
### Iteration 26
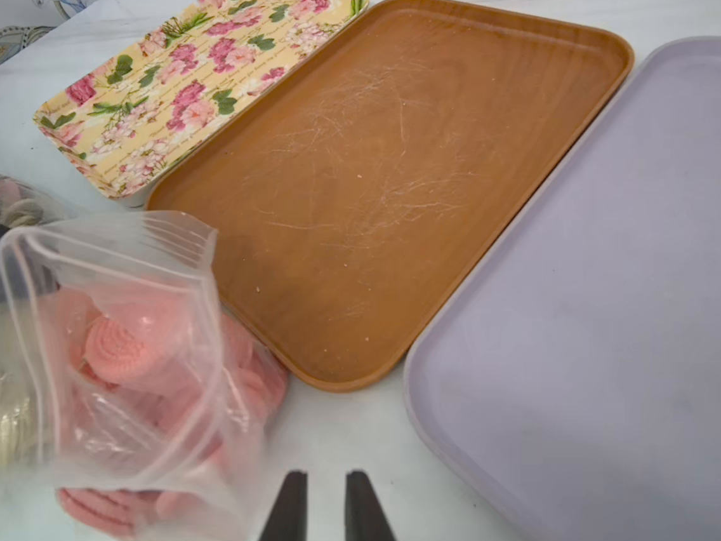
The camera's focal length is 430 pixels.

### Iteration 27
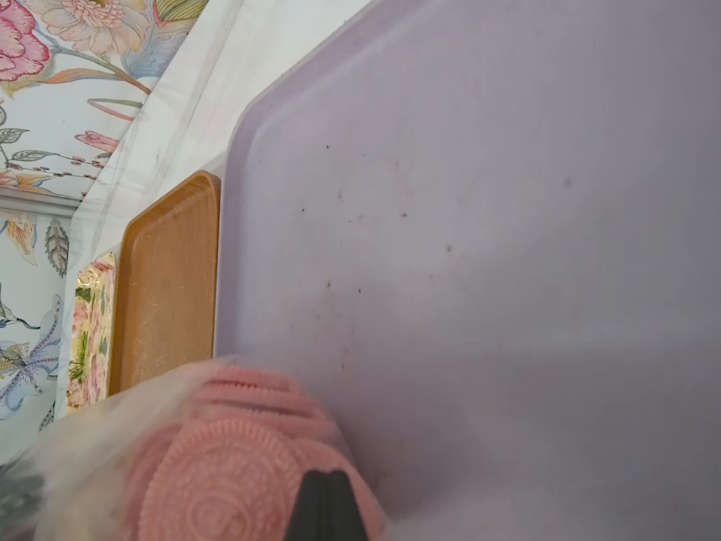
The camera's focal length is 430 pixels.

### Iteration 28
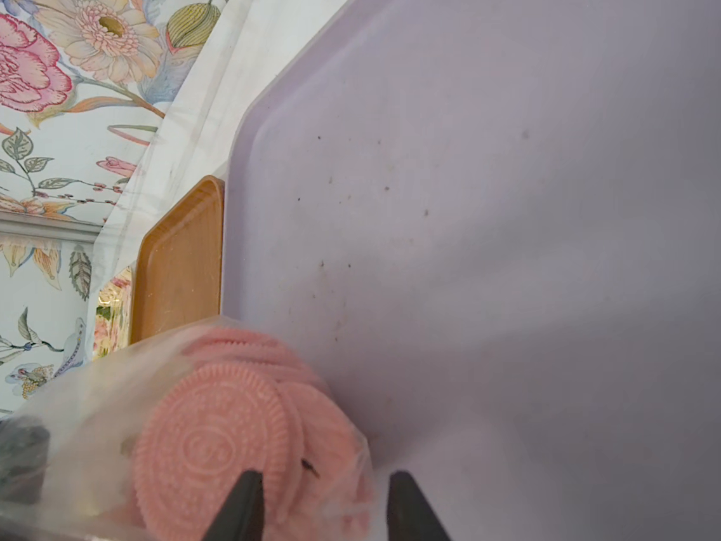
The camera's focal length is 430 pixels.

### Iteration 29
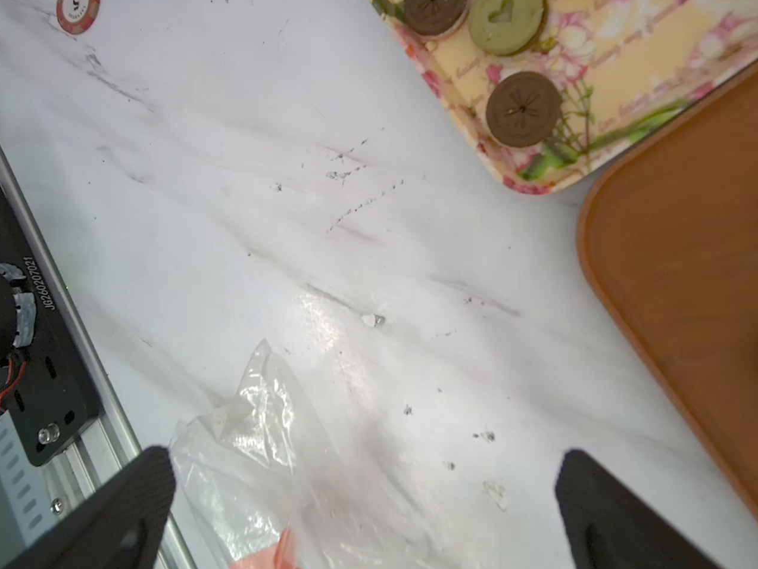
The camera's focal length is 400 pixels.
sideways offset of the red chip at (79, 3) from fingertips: Left 0.203 m
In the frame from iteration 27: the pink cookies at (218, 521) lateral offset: Left 0.024 m
